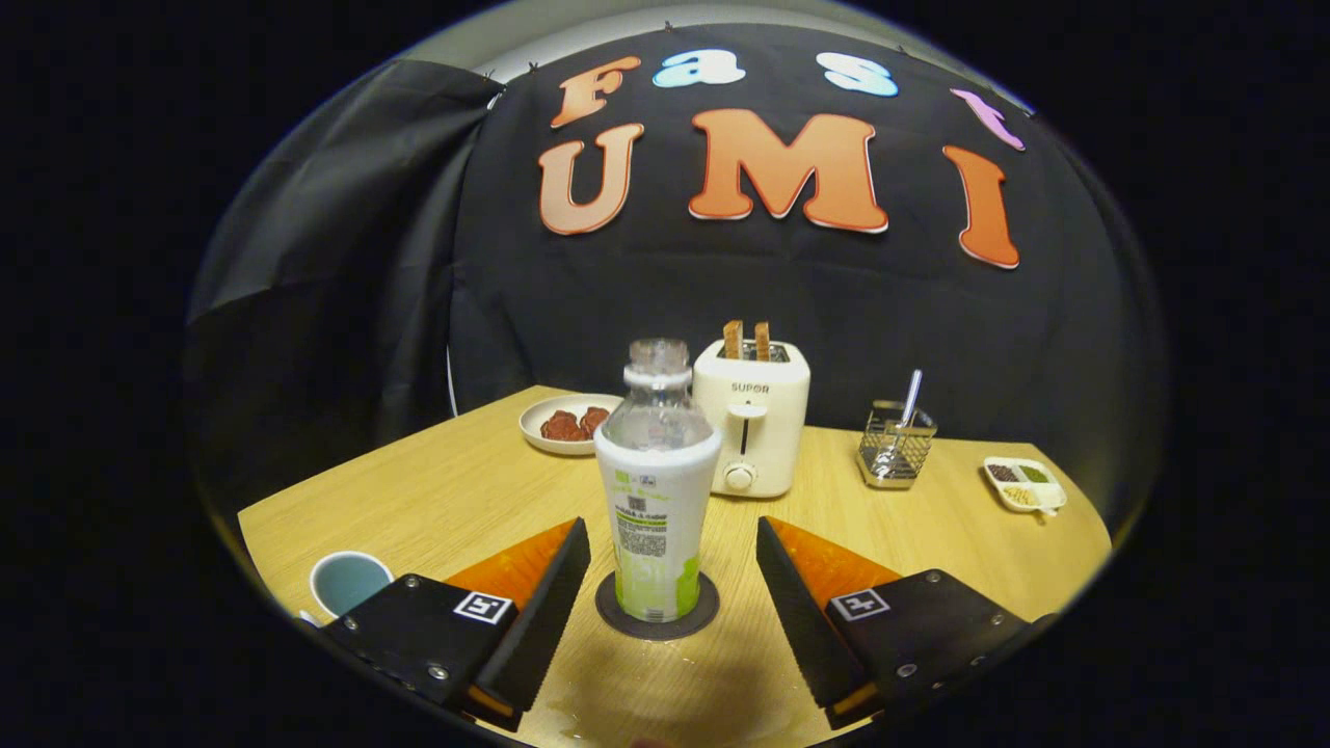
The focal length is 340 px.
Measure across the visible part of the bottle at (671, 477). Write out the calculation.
Actual size ≈ 4.5 cm
Opposite edges: (605, 487), (713, 472)
Size in pixels = √((713 − 605)² + (487 − 472)²) = 109 px
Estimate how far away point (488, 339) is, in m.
0.839
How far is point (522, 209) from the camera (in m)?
0.677
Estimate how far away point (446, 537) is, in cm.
24.5
